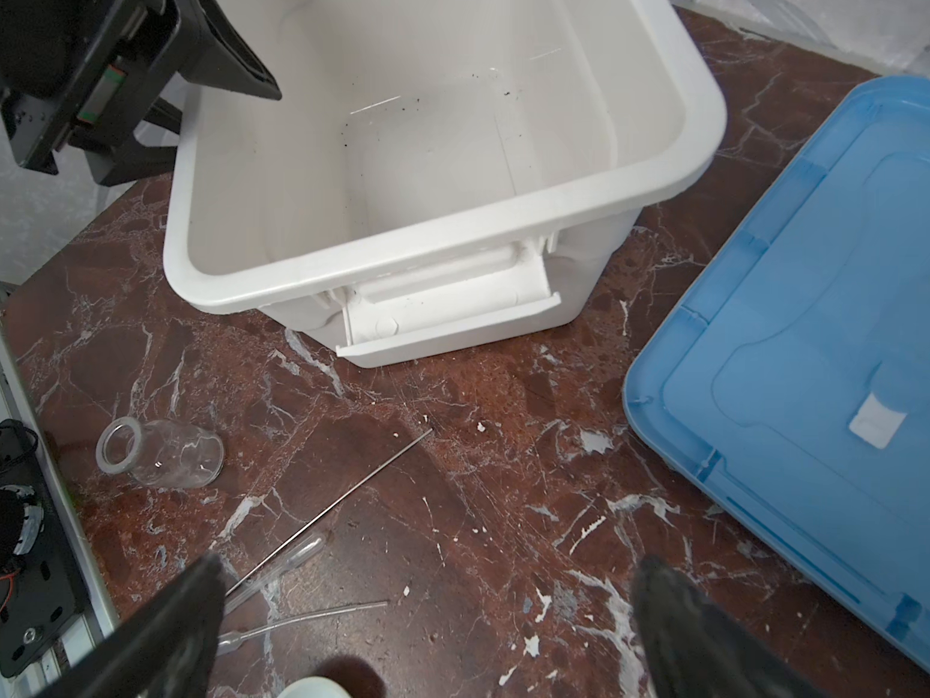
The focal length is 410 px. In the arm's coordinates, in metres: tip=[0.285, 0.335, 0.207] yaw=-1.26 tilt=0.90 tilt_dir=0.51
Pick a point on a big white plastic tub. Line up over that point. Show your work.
Big white plastic tub: pixel (412, 208)
Going straight down, the gripper lands at: (489, 544)
Error right in the picture: about -0.051 m
Error up in the picture: about 0.261 m
Picture right, in the arm's axes = (cos(yaw), sin(yaw)) = (cos(-1.26), sin(-1.26)) = (0.306, -0.952)
Picture up, in the arm's axes = (-sin(yaw), cos(yaw)) = (0.952, 0.306)
Move = error right * picture right + error up * picture up = -0.051 * (0.306, -0.952) + 0.261 * (0.952, 0.306) = (0.233, 0.128) m
Target = tip + move = (0.285, 0.335) + (0.233, 0.128) = (0.518, 0.463) m
Length of the move = sqrt(0.233^2 + 0.128^2) = 0.266 m
Lined up already (within 0.02 m)? 0.266 >= 0.02, so no
